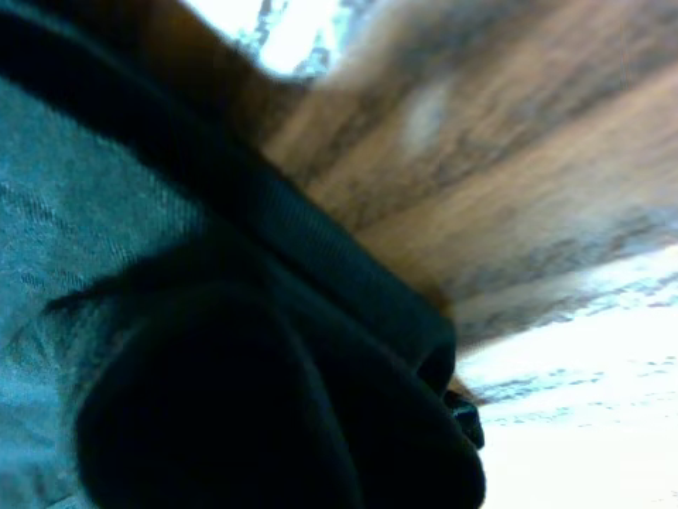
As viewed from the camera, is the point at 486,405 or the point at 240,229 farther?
the point at 486,405

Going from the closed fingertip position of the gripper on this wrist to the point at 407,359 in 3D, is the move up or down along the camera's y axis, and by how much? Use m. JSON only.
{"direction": "up", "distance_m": 0.020}

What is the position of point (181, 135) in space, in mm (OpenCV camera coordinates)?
(-16, -12, 47)

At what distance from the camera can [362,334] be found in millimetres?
61

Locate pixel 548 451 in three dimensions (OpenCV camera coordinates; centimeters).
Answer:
(4.1, 3.9, 8.9)

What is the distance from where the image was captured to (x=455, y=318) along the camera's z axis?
6.2cm

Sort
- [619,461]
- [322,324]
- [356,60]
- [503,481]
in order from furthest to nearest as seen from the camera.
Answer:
[503,481] > [619,461] > [322,324] > [356,60]

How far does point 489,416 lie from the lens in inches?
3.29

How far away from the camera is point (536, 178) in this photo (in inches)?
1.60

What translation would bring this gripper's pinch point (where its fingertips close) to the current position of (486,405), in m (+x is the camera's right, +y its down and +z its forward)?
(0.025, -0.008, -0.015)

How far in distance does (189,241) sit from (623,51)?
0.05 meters

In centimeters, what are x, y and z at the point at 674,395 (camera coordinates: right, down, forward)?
(4.6, 1.9, 6.1)

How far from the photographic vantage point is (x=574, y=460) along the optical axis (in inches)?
3.50

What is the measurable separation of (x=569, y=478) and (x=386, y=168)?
0.293 feet

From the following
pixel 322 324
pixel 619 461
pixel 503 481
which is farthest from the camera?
pixel 503 481

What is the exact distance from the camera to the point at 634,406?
66 millimetres

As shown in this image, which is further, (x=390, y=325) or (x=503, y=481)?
(x=503, y=481)

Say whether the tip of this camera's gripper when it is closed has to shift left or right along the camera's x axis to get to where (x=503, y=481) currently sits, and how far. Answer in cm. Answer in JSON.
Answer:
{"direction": "right", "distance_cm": 4.0}

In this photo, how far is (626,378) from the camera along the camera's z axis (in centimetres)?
6.1

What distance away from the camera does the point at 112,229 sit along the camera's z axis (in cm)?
6.3

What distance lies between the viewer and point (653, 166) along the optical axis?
0.04 metres

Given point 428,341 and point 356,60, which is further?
point 428,341

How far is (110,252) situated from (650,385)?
7.8 cm

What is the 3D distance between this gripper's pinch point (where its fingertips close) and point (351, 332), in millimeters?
42

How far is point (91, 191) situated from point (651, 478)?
10.8 centimetres
